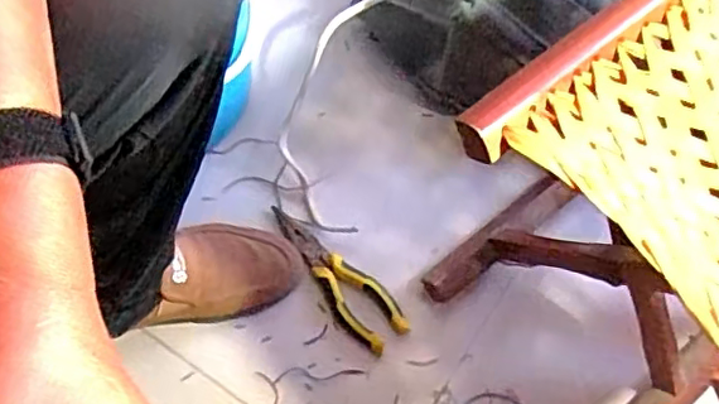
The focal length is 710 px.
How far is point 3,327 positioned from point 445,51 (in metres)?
0.653

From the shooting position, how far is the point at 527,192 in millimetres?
737

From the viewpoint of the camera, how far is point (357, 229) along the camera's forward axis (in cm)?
74.9

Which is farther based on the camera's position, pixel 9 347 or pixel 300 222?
pixel 300 222

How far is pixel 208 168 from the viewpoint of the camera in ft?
2.639

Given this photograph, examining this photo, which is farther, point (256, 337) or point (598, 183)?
point (256, 337)

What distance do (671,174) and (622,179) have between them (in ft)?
0.109

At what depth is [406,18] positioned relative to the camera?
0.833 metres

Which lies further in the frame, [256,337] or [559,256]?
[256,337]

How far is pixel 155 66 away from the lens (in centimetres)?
37.0

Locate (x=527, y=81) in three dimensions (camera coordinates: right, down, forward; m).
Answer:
(0.112, -0.080, 0.477)

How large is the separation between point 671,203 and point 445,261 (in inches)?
11.67

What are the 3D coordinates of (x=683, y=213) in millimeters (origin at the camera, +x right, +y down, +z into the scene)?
(205, 8, 452)

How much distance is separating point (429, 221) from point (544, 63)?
0.978 feet

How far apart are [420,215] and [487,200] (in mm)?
72

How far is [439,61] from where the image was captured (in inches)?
32.10

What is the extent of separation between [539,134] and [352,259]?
32.1 cm

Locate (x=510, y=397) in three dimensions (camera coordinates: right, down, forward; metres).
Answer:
(0.142, 0.183, 0.673)

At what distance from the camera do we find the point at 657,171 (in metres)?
0.463

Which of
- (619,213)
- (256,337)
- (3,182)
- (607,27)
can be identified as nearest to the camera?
(3,182)

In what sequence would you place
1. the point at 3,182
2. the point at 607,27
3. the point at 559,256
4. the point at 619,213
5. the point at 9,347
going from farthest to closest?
the point at 559,256 → the point at 607,27 → the point at 619,213 → the point at 3,182 → the point at 9,347

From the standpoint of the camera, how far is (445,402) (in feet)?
2.211

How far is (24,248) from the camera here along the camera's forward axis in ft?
0.770
